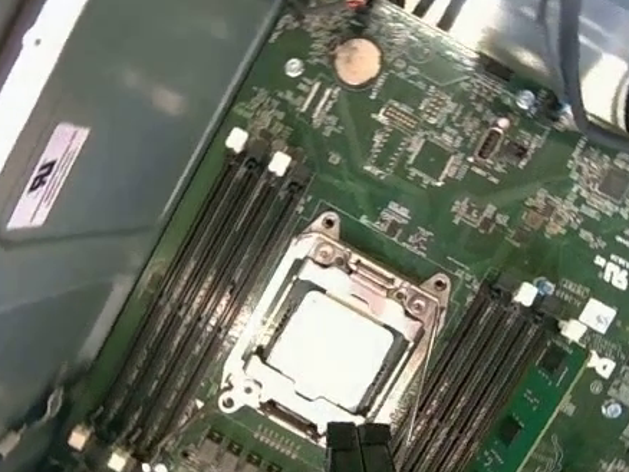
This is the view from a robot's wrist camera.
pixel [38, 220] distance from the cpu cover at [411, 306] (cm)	15
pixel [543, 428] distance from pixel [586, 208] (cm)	9
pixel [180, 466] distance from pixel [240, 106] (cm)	17
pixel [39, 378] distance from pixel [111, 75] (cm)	13
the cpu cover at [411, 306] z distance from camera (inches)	10
